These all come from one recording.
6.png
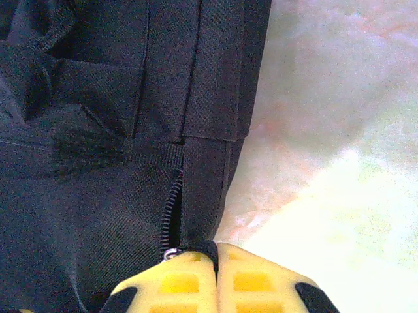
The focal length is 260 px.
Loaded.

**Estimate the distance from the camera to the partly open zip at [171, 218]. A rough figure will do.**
I'd estimate 0.12 meters.

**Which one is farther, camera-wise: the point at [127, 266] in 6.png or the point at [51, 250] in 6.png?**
Probably the point at [51, 250] in 6.png.

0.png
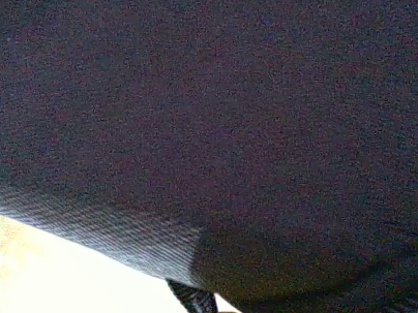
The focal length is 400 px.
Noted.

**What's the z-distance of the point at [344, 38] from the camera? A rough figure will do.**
It's 0.14 meters away.

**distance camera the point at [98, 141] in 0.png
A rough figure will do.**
0.14 meters or so.

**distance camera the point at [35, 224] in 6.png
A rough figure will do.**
It's about 0.17 meters away.

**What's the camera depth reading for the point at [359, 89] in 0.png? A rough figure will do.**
0.13 meters or so.

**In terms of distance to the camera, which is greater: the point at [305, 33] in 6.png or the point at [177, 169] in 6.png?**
The farther one is the point at [305, 33] in 6.png.

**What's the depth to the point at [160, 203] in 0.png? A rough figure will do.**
Roughly 0.13 meters from the viewpoint.

